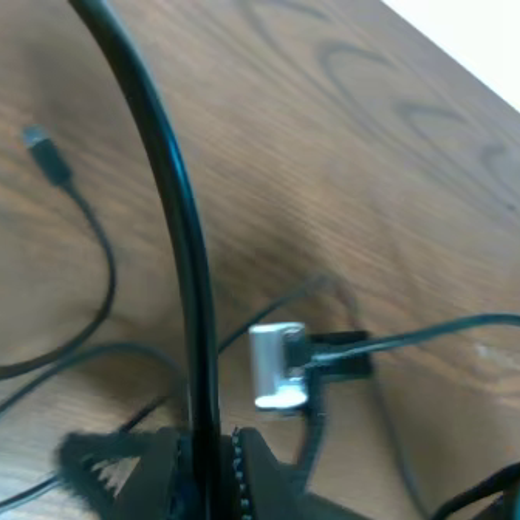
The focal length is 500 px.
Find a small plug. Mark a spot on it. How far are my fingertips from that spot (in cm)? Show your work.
Where the fingertips would meet: pixel (204, 457), depth ≈ 9.5 cm
Small plug: pixel (39, 141), depth ≈ 31.5 cm
Forward = object depth − fingertip depth = 31.5 − 9.5 = 22.0 cm
Right of the fingertips ≈ -10.6 cm
Down from the fingertips ≈ -12.0 cm
Total distance = √(forward² + right² + down²) = √(22.0² + (-10.6)² + (-12.0)²) = 27.2 cm
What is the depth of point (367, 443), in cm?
41.9
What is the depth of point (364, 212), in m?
0.450
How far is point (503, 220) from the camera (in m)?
0.558
